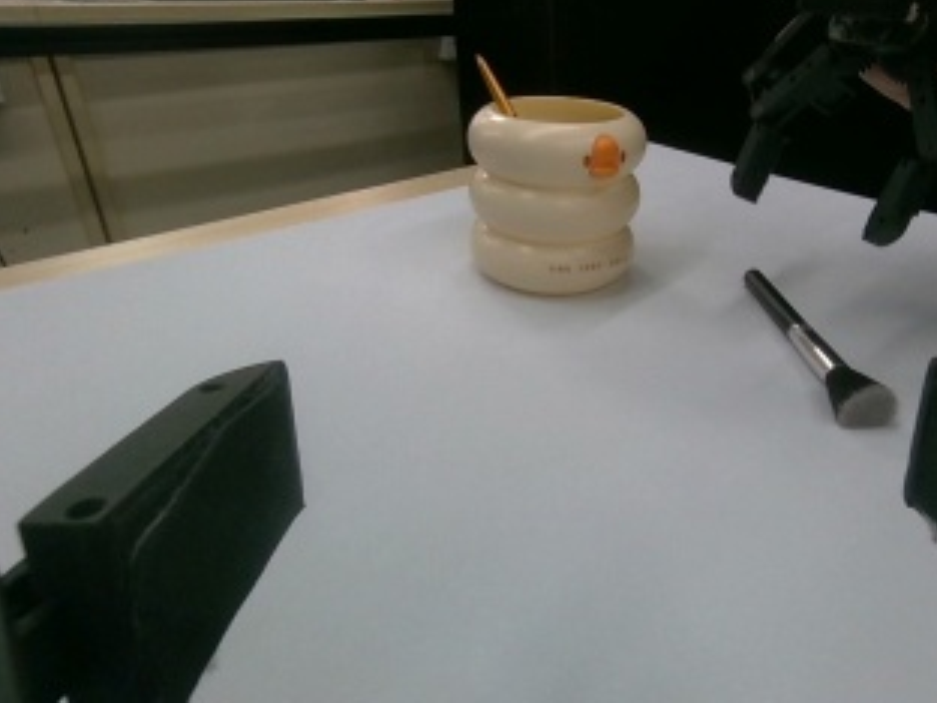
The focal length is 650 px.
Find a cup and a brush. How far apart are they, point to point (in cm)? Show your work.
Cup: pixel (554, 190), depth ≈ 35.2 cm
Brush: pixel (863, 404), depth ≈ 28.3 cm
Offset across the image ≈ 17.2 cm
Depth offset = 35.2 − 28.3 = 6.9 cm
Straight-line distance = √(offset across the image² + depth offset²) = √(17.2² + 6.9²) = 18.5 cm
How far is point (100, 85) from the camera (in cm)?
125.3
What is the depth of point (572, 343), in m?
0.339
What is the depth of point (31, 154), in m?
1.201
